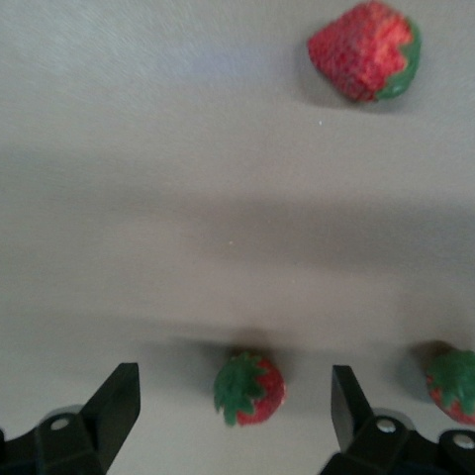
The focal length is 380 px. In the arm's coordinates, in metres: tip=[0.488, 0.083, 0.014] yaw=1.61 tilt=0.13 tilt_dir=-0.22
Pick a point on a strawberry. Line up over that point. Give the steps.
Strawberry: at (365, 51)
Going straight down, the gripper lands at: (240, 366)
Error right in the image ≈ 0.046 m
Error up in the image ≈ 0.127 m
Image right, in the arm's axes = (cos(yaw), sin(yaw)) = (cos(1.61), sin(1.61)) = (-0.039, 0.999)
Image up, in the arm's axes = (-sin(yaw), cos(yaw)) = (-0.999, -0.039)
Move = error right × image right + error up × image up = 0.046 × (-0.039, 0.999) + 0.127 × (-0.999, -0.039) = (-0.129, 0.041) m
New position = tip + move = (0.488, 0.083) + (-0.129, 0.041) = (0.359, 0.124) m
Length of the move = √((-0.129)² + 0.041²) = 0.135 m
Lined up to begin with (within 0.02 m)? 0.135 ≥ 0.02, so no
